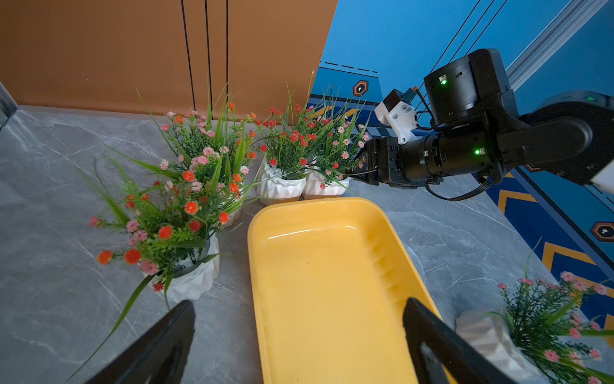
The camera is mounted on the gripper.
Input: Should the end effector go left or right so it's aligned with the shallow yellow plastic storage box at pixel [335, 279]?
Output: right
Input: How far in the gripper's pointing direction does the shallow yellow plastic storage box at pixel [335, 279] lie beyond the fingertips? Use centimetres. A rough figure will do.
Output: 20
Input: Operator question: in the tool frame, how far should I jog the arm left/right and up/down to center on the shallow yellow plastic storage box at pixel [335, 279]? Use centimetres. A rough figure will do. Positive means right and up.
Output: (6, -21)
